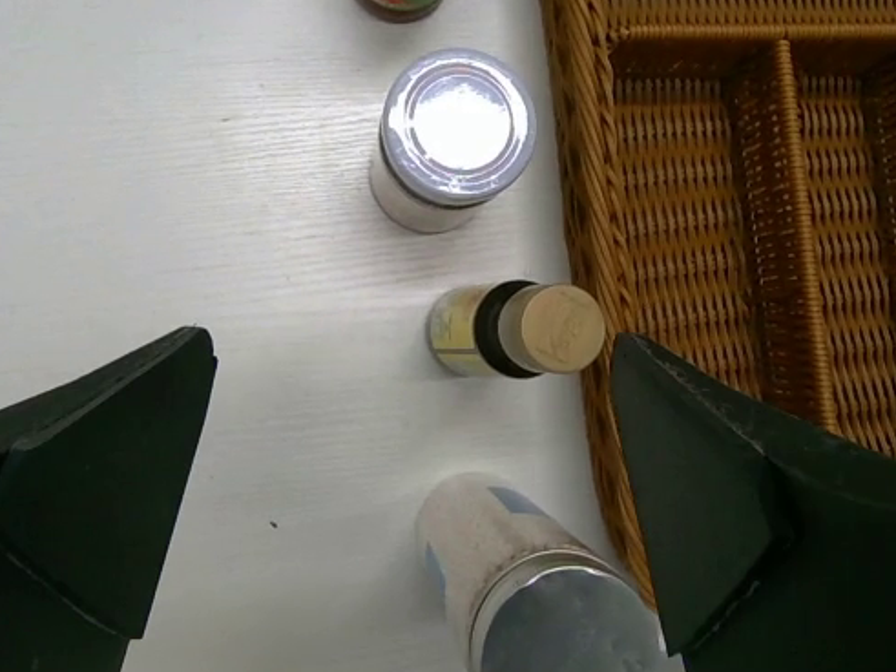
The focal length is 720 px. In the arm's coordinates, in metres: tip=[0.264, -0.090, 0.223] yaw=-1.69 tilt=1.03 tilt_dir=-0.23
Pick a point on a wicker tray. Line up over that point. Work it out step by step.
Wicker tray: at (785, 8)
Where the gripper would land: (350, 357)
Offset right in the picture ≈ 0.242 m
Offset up in the picture ≈ 0.198 m
Picture right, in the arm's axes = (cos(yaw), sin(yaw)) = (cos(-1.69), sin(-1.69)) = (-0.119, -0.993)
Picture up, in the arm's axes = (-sin(yaw), cos(yaw)) = (0.993, -0.119)
Move = offset right × picture right + offset up × picture up = 0.242 × (-0.119, -0.993) + 0.198 × (0.993, -0.119) = (0.168, -0.264) m
Target = tip + move = (0.264, -0.090) + (0.168, -0.264) = (0.432, -0.354) m
Distance to move = √(0.168² + (-0.264)²) = 0.313 m
Lined up to begin with (within 0.02 m)? 0.313 ≥ 0.02, so no
